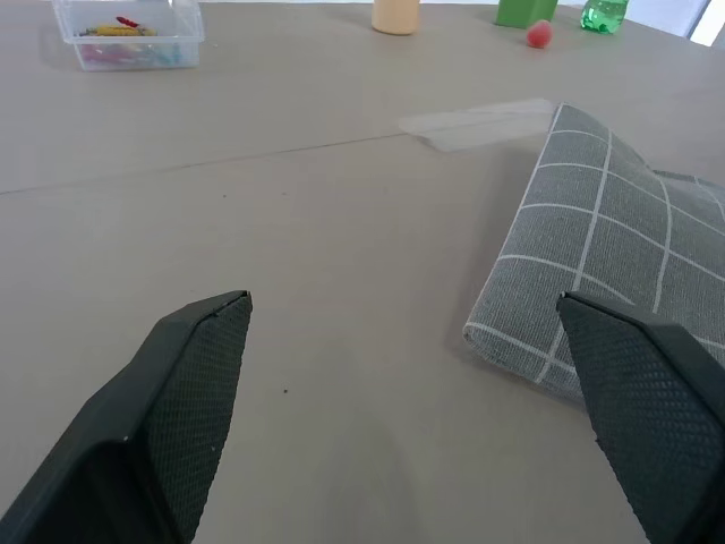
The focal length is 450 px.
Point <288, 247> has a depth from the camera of 8.5 in.
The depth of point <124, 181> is 9.6 in.
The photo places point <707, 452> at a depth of 2.4 in.
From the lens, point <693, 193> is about 10.5 in away.
